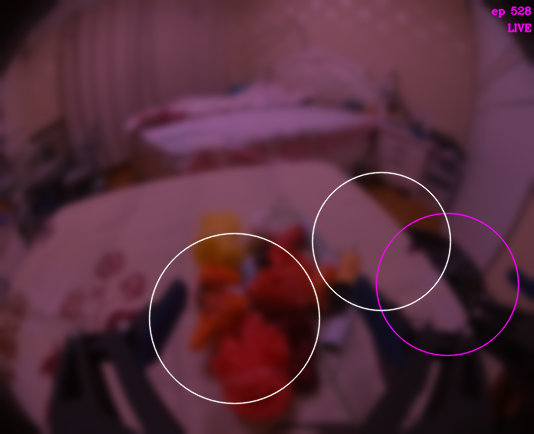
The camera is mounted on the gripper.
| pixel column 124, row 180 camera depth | 1.92 m |
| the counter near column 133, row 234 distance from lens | 0.27 m |
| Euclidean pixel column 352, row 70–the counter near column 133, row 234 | 2.43 m |
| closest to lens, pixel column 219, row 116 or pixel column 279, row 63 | pixel column 219, row 116 |
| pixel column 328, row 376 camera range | 0.13 m |
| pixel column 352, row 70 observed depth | 1.62 m |
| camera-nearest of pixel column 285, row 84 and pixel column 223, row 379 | pixel column 223, row 379 |
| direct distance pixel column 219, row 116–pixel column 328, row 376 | 1.35 m |
